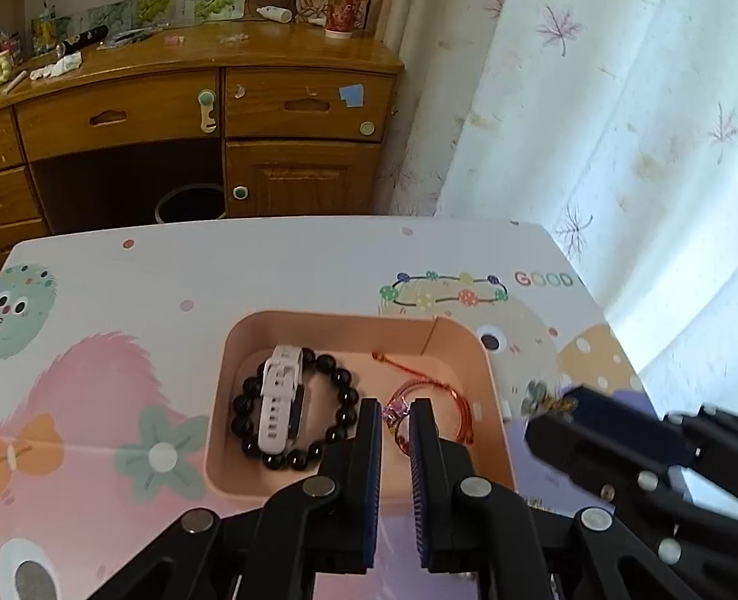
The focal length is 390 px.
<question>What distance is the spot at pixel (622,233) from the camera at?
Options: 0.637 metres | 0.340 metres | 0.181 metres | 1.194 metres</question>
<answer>0.340 metres</answer>
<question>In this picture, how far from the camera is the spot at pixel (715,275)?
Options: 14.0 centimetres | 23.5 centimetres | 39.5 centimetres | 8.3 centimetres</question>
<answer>23.5 centimetres</answer>
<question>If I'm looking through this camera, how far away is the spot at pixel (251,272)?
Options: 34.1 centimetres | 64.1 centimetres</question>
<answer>34.1 centimetres</answer>
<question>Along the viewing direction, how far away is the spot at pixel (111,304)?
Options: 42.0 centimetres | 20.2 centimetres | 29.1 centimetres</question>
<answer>29.1 centimetres</answer>
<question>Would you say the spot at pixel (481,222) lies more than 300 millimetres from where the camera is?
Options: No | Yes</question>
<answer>Yes</answer>
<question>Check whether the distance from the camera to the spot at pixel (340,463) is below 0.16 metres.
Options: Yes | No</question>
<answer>Yes</answer>
